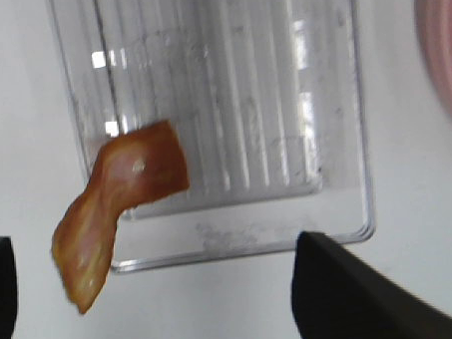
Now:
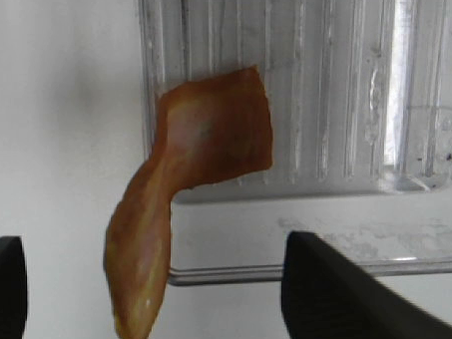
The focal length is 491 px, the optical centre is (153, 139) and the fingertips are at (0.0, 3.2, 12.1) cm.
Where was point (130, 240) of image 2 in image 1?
[70, 243]
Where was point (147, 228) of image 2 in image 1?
[85, 235]
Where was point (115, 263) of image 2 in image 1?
[59, 257]
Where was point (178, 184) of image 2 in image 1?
[122, 206]
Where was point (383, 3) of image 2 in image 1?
[250, 70]
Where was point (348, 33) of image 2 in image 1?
[229, 92]
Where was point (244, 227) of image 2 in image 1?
[173, 231]
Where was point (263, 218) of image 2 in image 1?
[187, 224]
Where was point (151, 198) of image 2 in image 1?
[88, 216]
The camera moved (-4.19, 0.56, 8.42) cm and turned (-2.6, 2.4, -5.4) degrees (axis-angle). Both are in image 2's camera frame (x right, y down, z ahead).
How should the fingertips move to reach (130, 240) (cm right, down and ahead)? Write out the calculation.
Same point in image 1: (70, 243)
Lens distortion: small
Without the rotation = (70, 243) rotated by (2.6, -2.4, 5.4) degrees = (41, 212)
Shift in x = 41 - 130 = -89 px
Pixels from centre = 41 - 153 = -112 px
Depth = (focal length * move right - pixels from centre * move ahead) / shift = (491 * (-4.19) - (-112) * 8.42) / (-89) = (-2057.29 - (-943.04)) / (-89) = -1114.25 / (-89) = 12.5 cm
Right of the camera = (x - centre x) * depth / focal length = (130 - 153) * 12.5 / 491 = -0.6 cm
Down from the camera = (y - centre y) * depth / focal length = (240 - 139) * 12.5 / 491 = 2.6 cm
Offset = (right, down, depth) - fingertips = (-0.6, 2.6, 12.5) - (0.0, 3.2, 12.1) = (-0.6, -0.6, 0.4) cm
If I closed now, would that point be between the fingertips? maybe
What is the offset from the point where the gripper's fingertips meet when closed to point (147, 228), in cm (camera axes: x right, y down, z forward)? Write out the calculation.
Same point in image 1: (85, 235)
Lens distortion: small
Without the rotation = (85, 235) rotated by (2.6, -2.4, 5.4) degrees = (57, 205)
Shift in x = 57 - 147 = -90 px
Pixels from centre = 57 - 153 = -96 px
Depth = (focal length * move right - pixels from centre * move ahead) / shift = (491 * (-4.19) - (-96) * 8.42) / (-90) = (-2057.29 - (-808.32)) / (-90) = -1248.97 / (-90) = 13.9 cm
Right of the camera = (x - centre x) * depth / focal length = (147 - 153) * 13.9 / 491 = -0.2 cm
Down from the camera = (y - centre y) * depth / focal length = (228 - 139) * 13.9 / 491 = 2.5 cm
Offset = (right, down, depth) - fingertips = (-0.2, 2.5, 13.9) - (0.0, 3.2, 12.1) = (-0.2, -0.7, 1.8) cm
If I closed now, would that point be between the fingertips? no
